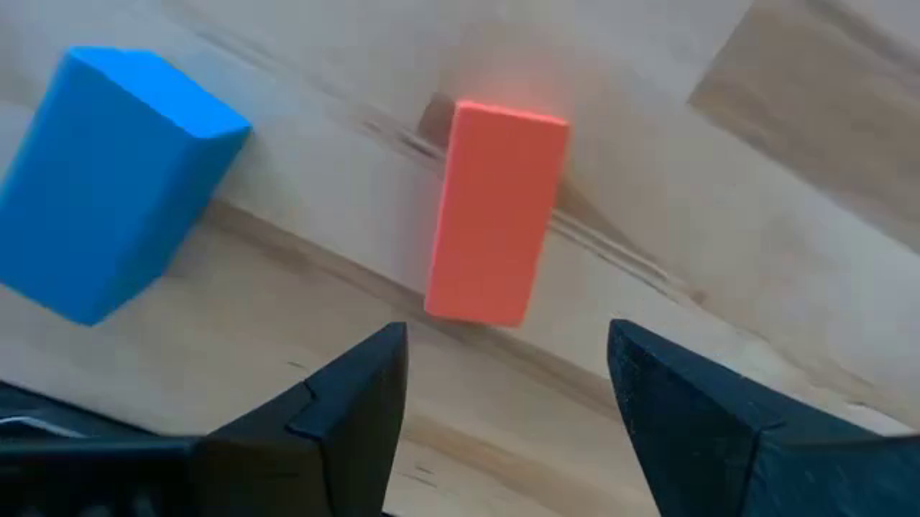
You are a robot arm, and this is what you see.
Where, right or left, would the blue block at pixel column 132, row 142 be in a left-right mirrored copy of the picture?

right

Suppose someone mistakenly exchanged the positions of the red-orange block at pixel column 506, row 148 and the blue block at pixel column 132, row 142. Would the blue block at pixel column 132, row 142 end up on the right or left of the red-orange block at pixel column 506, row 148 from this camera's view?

right

